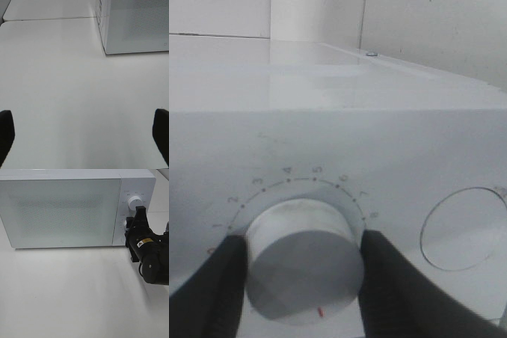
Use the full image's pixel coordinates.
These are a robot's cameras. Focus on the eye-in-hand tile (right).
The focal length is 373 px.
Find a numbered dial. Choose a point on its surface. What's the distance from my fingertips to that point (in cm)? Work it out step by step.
Where the fingertips would meet: at (297, 263), depth ≈ 12.0 cm
Numbered dial: at (301, 280), depth ≈ 10.8 cm
Ahead = object depth − fingertip depth = 10.8 − 12.0 = -1.2 cm
Right of the fingertips ≈ 0.1 cm
Down from the fingertips ≈ 0.2 cm
Total distance = √(ahead² + right² + down²) = √((-1.2)² + 0.1² + 0.2²) = 1.2 cm
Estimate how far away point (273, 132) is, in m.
0.106
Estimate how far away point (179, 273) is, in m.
0.120
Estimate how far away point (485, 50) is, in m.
0.193
